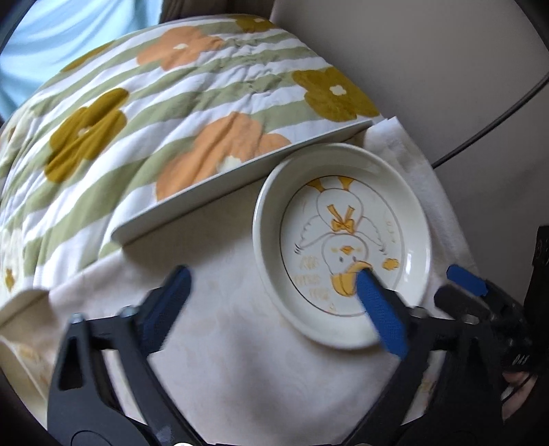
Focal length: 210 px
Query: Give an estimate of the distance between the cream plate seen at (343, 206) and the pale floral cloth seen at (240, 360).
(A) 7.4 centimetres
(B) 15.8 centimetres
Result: (B) 15.8 centimetres
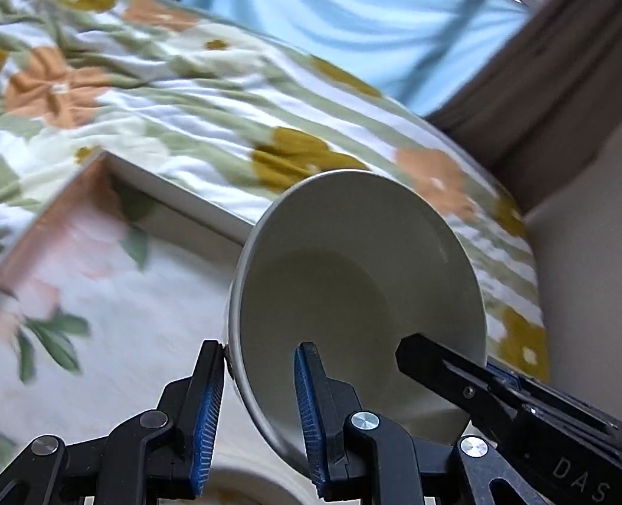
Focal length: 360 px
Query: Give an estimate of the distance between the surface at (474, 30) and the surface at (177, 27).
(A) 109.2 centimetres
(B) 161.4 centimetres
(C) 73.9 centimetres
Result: (A) 109.2 centimetres
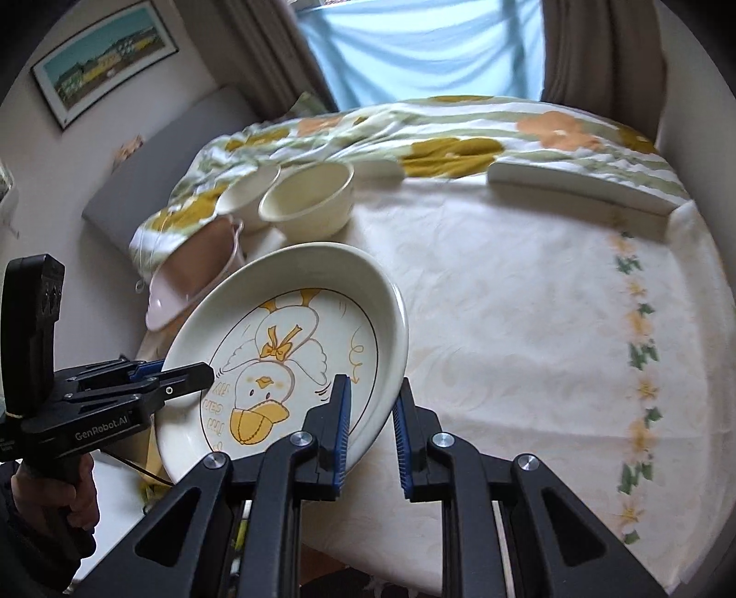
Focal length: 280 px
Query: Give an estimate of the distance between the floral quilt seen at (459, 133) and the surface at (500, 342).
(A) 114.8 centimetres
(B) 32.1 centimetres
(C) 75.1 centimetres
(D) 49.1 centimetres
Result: (C) 75.1 centimetres
